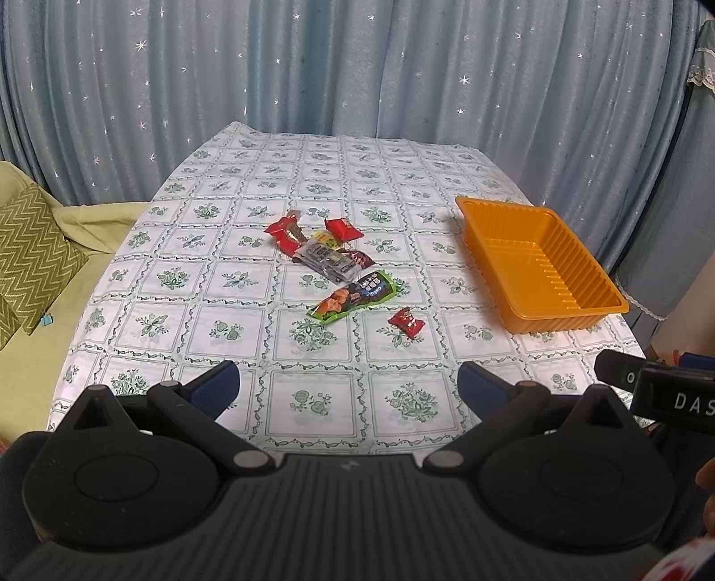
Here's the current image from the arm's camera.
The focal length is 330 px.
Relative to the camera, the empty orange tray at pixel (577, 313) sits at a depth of 346 millimetres.
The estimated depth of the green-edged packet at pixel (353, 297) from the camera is 405 millimetres.
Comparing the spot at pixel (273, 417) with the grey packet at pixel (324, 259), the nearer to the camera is the spot at pixel (273, 417).
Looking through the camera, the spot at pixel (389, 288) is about 427 millimetres away.
